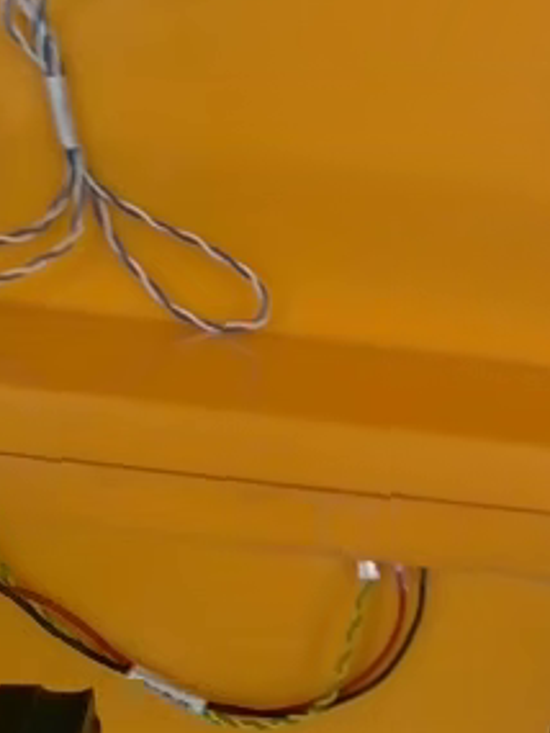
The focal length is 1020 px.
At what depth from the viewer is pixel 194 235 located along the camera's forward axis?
27.7cm

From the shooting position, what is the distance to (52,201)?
27.8 cm

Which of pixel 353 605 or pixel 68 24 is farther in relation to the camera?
pixel 353 605

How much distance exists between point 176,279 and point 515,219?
3.80 inches

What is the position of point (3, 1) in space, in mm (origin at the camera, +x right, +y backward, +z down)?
(-72, -263, -97)

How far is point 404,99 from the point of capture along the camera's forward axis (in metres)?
0.27

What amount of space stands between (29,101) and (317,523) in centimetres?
13.6

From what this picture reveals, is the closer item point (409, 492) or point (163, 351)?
point (409, 492)

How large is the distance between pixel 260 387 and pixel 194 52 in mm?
94

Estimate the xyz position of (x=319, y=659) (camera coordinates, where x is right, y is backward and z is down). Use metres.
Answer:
(0.014, -0.311, 0.085)

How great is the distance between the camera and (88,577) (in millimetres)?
305

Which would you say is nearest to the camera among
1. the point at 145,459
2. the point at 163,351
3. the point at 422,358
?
the point at 145,459

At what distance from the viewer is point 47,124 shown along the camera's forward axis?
27.3 centimetres

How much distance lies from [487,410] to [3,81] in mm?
154

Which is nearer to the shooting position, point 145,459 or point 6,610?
point 145,459

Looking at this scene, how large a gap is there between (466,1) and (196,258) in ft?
0.34

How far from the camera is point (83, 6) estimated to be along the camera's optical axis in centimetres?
26.5

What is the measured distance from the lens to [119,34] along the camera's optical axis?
0.877ft

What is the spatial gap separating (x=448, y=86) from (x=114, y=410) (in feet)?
0.42

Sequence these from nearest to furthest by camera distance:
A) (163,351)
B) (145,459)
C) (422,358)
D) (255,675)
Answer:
(145,459), (163,351), (422,358), (255,675)

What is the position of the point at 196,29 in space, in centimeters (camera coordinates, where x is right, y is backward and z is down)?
(-2.1, -26.7, -9.1)

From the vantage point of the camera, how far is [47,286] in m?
0.28

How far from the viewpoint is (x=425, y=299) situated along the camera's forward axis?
0.939 feet
